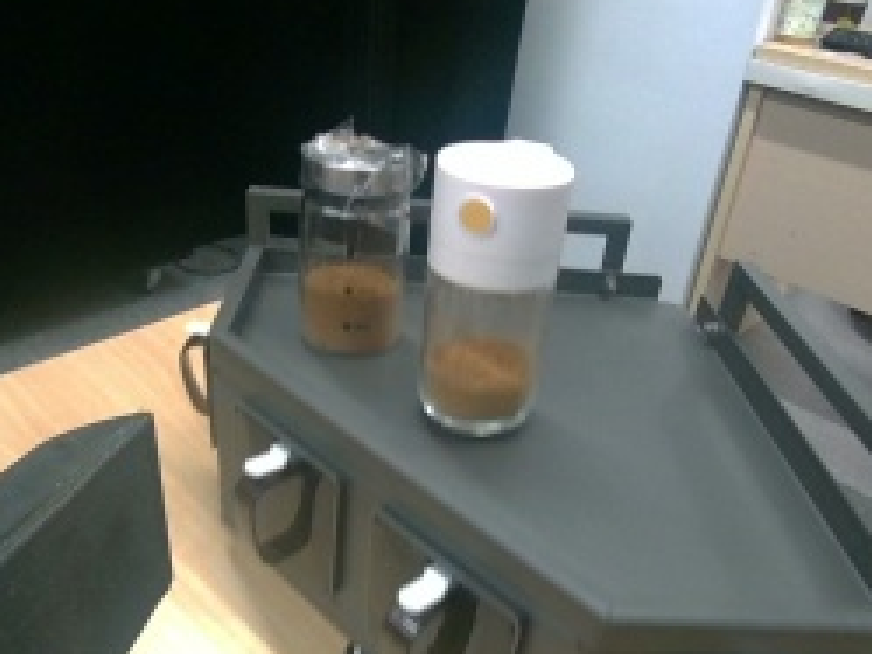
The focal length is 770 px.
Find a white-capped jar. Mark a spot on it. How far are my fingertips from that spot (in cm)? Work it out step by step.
Where the fingertips would meet: at (514, 433), depth ≈ 11.2 cm
White-capped jar: at (502, 180), depth ≈ 30.8 cm
Forward = object depth - fingertip depth = 30.8 - 11.2 = 19.6 cm
Right of the fingertips ≈ 1.1 cm
Down from the fingertips ≈ -9.1 cm
Total distance = √(forward² + right² + down²) = √(19.6² + 1.1² + (-9.1)²) = 21.6 cm
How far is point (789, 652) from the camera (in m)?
0.271
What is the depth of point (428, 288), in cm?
34.9
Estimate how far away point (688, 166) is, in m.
1.767
